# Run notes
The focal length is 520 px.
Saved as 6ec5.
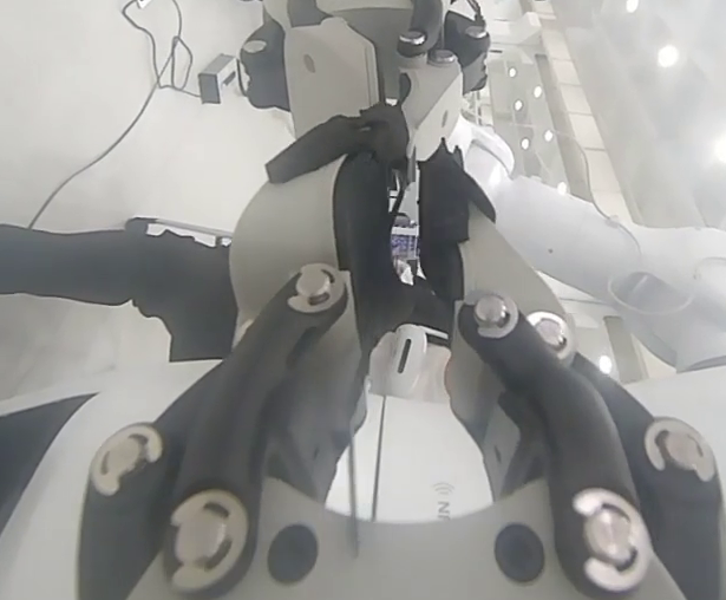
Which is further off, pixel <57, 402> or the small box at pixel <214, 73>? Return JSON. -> {"result": "small box at pixel <214, 73>"}
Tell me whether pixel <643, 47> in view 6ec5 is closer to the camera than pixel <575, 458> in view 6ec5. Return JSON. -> {"result": false}
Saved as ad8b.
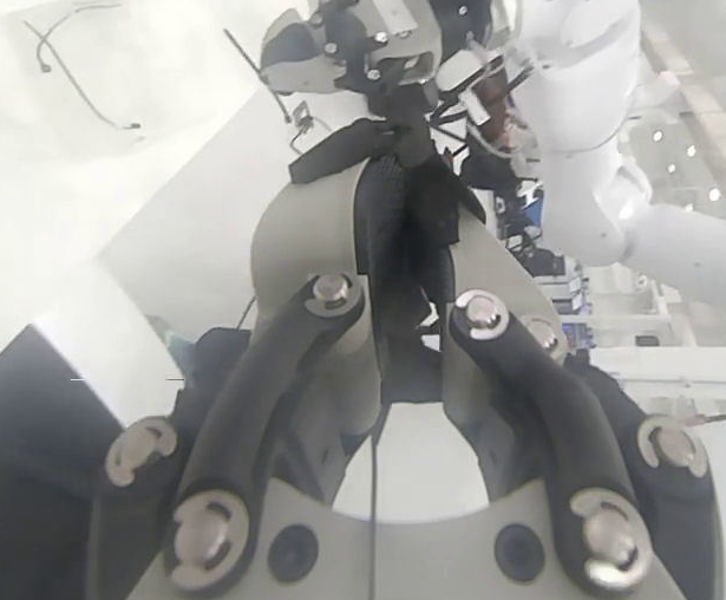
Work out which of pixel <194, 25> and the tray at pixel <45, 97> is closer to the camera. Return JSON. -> {"result": "tray at pixel <45, 97>"}
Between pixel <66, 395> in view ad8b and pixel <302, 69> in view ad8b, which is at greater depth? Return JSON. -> {"result": "pixel <66, 395> in view ad8b"}
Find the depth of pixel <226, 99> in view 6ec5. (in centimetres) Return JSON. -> {"result_cm": 232}
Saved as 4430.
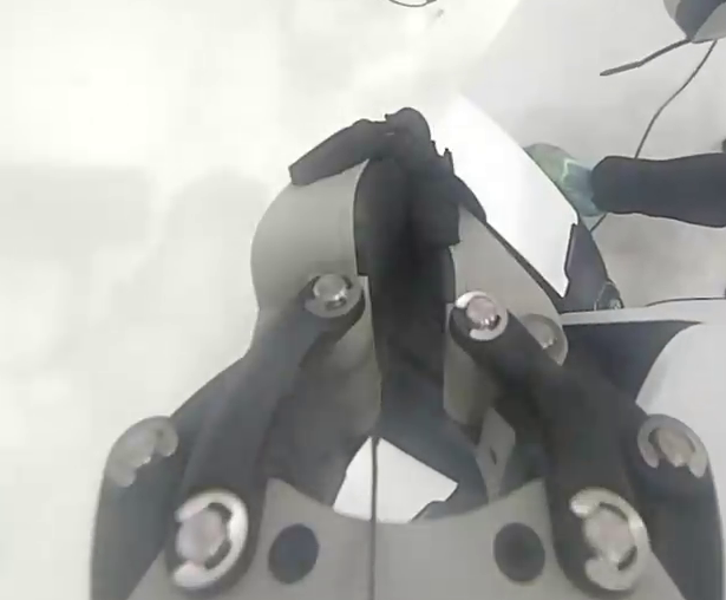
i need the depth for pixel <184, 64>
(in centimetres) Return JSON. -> {"result_cm": 24}
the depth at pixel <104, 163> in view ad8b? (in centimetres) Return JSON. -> {"result_cm": 36}
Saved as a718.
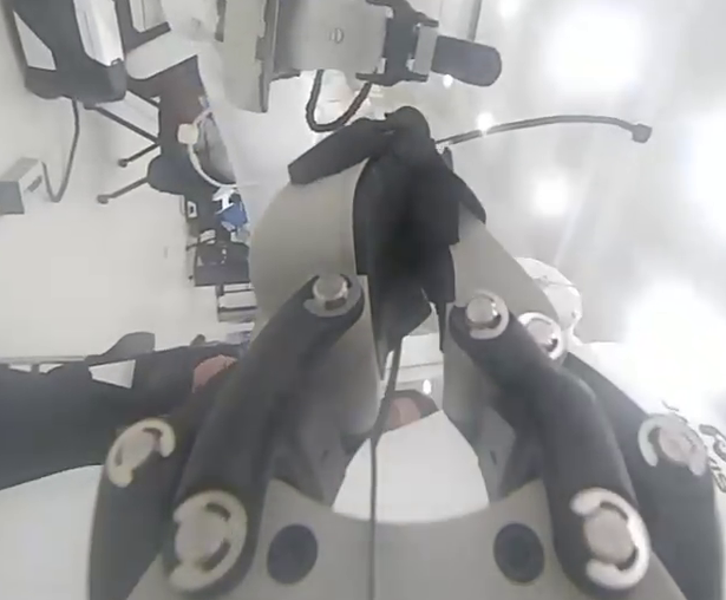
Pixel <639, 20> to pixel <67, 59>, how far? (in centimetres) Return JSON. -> {"result_cm": 416}
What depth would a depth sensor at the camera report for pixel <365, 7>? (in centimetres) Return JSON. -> {"result_cm": 25}
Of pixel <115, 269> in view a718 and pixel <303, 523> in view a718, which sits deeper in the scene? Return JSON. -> {"result": "pixel <115, 269> in view a718"}
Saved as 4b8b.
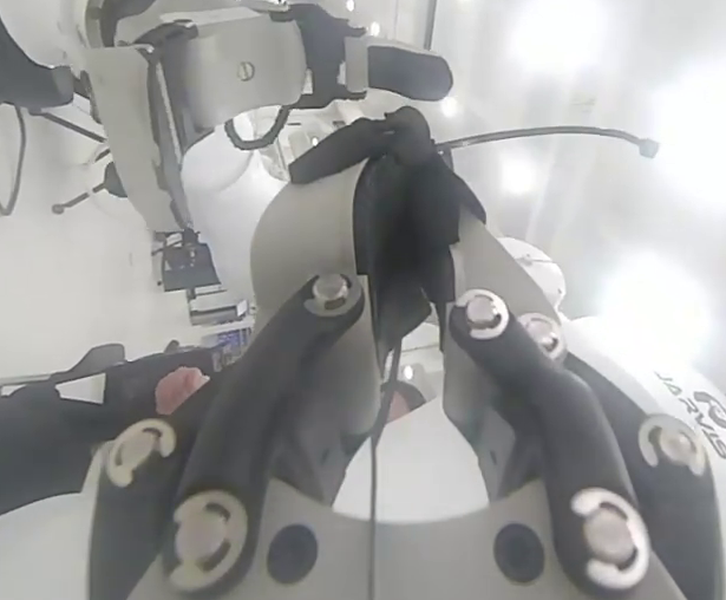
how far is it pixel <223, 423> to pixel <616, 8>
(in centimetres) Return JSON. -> {"result_cm": 487}
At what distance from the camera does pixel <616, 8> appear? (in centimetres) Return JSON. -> {"result_cm": 373}
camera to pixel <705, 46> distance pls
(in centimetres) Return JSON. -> {"result_cm": 327}
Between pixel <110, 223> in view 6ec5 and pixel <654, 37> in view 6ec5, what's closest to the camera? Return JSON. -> {"result": "pixel <110, 223> in view 6ec5"}
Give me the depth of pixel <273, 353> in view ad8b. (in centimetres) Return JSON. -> {"result_cm": 9}
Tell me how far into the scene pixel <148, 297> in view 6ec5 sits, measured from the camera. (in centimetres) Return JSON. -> {"result_cm": 111}
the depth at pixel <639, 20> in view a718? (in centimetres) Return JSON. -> {"result_cm": 380}
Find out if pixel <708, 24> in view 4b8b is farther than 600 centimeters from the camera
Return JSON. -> {"result": false}
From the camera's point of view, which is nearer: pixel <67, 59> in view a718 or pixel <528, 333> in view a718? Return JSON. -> {"result": "pixel <528, 333> in view a718"}
